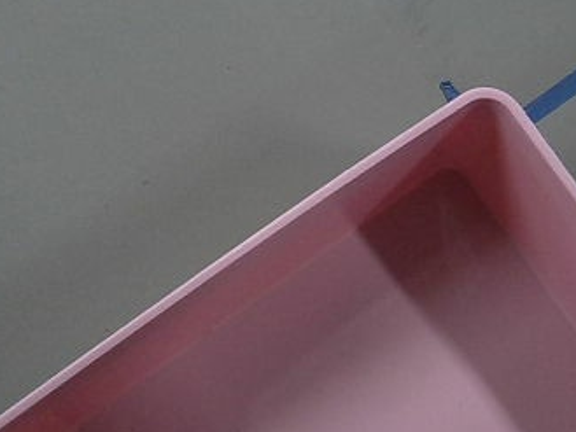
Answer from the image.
**whats closer to the camera point column 561, row 182 or point column 538, row 83**
Point column 561, row 182 is in front.

**What's the z-distance of point column 154, row 77 from the camera (millimeters)?**
Looks like 399 mm.

**how far is point column 326, row 305 from point column 561, row 182 in real life
Report lengths in millimeters.**
It comes to 136 mm.

**distance from point column 538, row 83 to point column 368, row 44 (millimeters)?**
Looks like 85 mm.

**how far is point column 168, row 4 from point column 564, row 294 in real life
Report lengths in millimeters.**
Somewhere around 233 mm.

**Is point column 564, row 294 less than 200 mm out from the lens? Yes or no?**
no

**How far away does point column 168, row 4 sit from the point where this was shot (millimeters)?**
402 mm.

**Estimate the distance between the camera and point column 326, row 305. Report lengths in millimeters.**
Somewhere near 378 mm.

